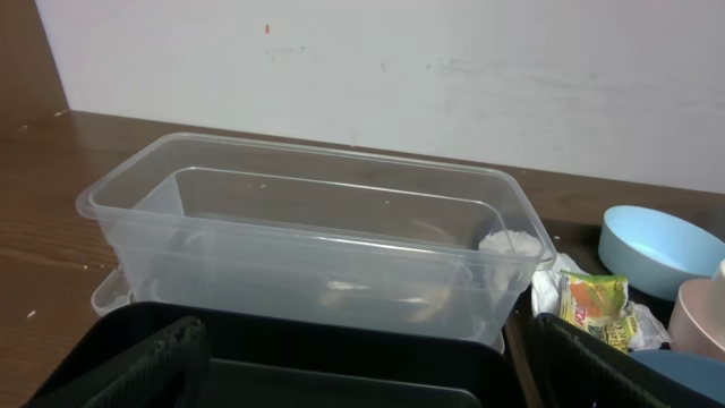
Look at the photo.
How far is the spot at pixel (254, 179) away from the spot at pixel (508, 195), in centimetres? 23.3
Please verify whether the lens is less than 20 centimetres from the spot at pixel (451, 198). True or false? False
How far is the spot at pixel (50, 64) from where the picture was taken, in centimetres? 58.8
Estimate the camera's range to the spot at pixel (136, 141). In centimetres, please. 55.1
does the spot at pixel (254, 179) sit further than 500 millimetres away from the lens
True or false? False
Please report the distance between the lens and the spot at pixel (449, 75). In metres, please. 0.542
